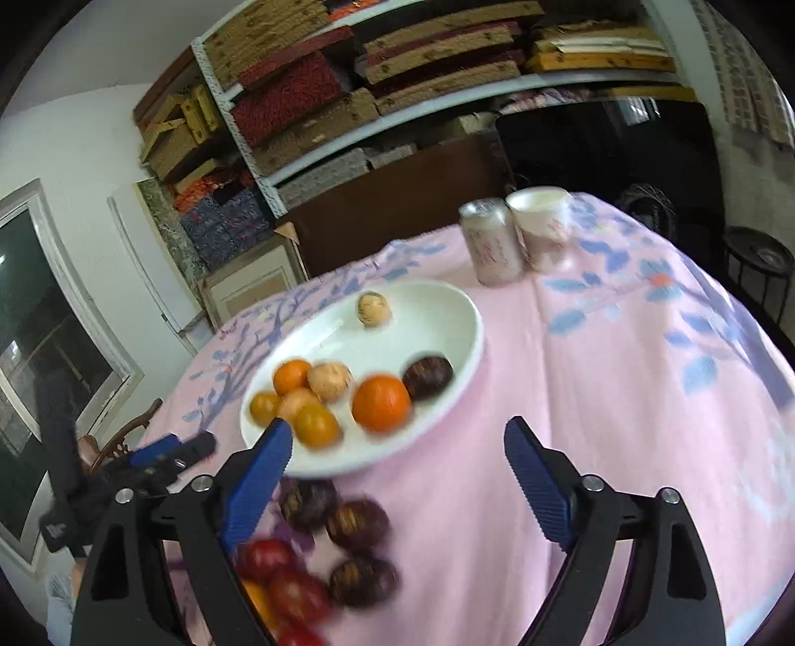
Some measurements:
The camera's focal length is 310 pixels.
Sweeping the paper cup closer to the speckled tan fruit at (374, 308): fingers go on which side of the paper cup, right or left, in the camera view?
Right.
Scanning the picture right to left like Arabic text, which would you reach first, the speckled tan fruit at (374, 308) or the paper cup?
The paper cup.
